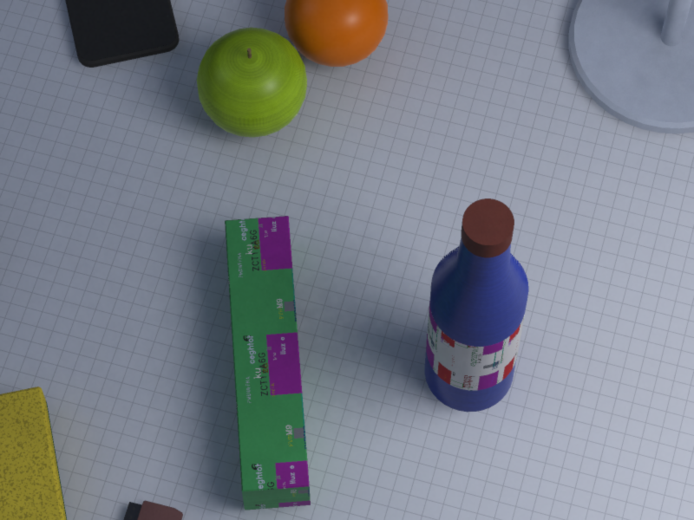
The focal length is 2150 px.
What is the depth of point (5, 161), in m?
1.511
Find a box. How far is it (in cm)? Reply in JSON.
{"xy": [266, 364], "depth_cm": 140.3}
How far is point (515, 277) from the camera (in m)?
1.293
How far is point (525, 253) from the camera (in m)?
1.480
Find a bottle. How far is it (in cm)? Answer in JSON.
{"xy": [476, 312], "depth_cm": 129.4}
